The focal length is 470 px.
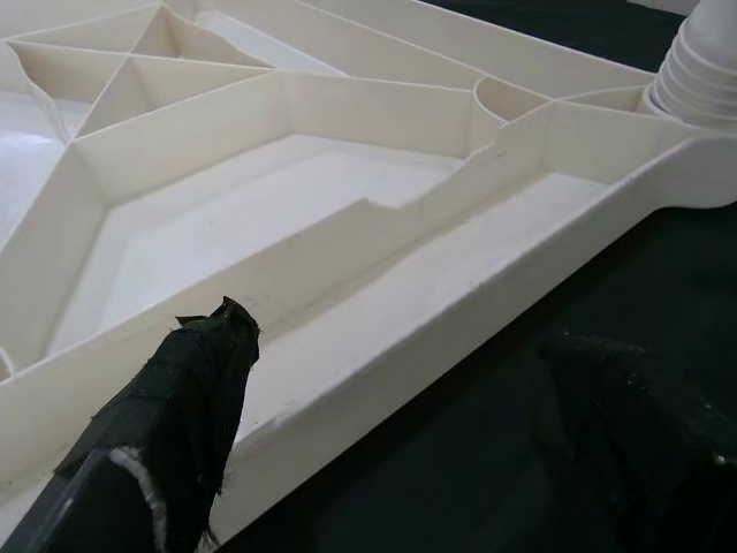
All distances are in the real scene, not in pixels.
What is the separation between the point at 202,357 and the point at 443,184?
0.124m

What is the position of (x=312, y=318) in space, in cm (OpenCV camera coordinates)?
(-1.8, 1.4, 15.4)

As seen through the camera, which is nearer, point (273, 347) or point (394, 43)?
point (273, 347)

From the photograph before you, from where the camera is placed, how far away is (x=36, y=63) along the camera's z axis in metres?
0.262

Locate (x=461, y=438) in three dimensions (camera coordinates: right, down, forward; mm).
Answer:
(27, 46, 132)

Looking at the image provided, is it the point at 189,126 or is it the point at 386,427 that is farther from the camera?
the point at 189,126

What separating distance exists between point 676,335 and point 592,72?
0.137 m

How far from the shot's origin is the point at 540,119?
193 mm

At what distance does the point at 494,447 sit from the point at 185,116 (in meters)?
0.190

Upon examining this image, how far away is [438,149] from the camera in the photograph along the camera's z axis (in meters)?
0.223

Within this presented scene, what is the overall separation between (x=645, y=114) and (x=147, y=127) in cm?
21.3

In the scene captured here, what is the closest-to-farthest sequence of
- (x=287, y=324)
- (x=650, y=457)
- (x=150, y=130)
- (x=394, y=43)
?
(x=650, y=457) < (x=287, y=324) < (x=150, y=130) < (x=394, y=43)

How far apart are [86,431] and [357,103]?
0.655ft

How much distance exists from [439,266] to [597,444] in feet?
0.308

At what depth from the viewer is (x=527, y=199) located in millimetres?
188

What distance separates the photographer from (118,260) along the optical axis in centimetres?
18.7

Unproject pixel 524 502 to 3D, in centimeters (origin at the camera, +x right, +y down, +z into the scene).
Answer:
(4.1, 5.8, 11.9)

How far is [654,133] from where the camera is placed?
17.8 cm

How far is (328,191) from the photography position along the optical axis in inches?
8.39

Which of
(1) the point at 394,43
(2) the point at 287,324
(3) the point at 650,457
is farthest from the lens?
(1) the point at 394,43

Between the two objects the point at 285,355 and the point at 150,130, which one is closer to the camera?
the point at 285,355

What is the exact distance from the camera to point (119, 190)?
21.0 centimetres

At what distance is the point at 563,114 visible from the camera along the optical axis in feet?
0.632
